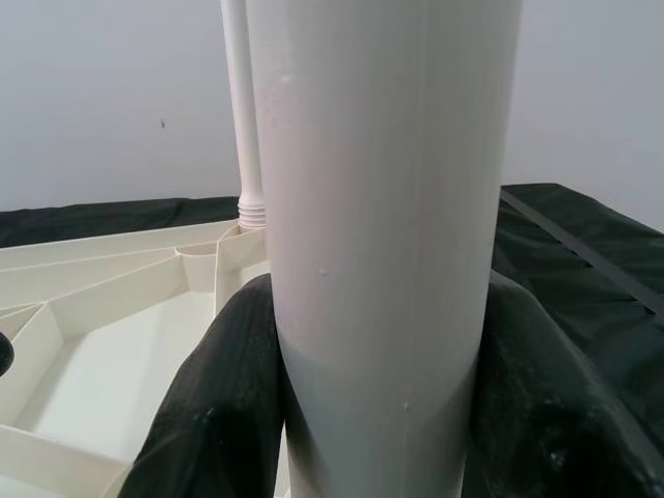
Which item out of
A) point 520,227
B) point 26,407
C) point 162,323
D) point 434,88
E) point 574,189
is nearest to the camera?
point 434,88

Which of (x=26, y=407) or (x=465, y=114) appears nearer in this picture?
(x=465, y=114)

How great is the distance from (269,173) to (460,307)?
0.03m

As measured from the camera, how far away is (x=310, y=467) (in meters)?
0.07

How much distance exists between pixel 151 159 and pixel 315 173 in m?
0.60

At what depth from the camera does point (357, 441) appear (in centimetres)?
6.6

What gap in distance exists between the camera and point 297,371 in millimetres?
67

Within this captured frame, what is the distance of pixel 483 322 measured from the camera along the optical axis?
6.8 centimetres

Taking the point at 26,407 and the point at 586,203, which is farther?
the point at 586,203

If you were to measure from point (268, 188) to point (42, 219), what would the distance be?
593 millimetres

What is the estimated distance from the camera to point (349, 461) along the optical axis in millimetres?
68

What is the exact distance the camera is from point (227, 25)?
31.9cm

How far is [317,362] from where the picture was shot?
2.51 inches

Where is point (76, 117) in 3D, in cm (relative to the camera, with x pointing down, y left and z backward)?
(-17.5, 34.8, -57.1)

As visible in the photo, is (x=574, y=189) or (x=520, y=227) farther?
(x=574, y=189)

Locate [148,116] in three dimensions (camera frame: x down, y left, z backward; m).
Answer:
(-0.175, 0.247, -0.568)

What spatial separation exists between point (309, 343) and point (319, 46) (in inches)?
1.64

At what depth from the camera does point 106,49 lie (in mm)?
539

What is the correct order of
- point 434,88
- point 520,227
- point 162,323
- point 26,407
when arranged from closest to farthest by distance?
point 434,88 < point 26,407 < point 162,323 < point 520,227

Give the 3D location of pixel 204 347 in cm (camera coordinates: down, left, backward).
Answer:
(1.6, 1.9, -6.5)

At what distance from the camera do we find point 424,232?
0.185 feet

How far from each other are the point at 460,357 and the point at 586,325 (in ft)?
0.79

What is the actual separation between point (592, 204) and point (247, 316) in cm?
51.0
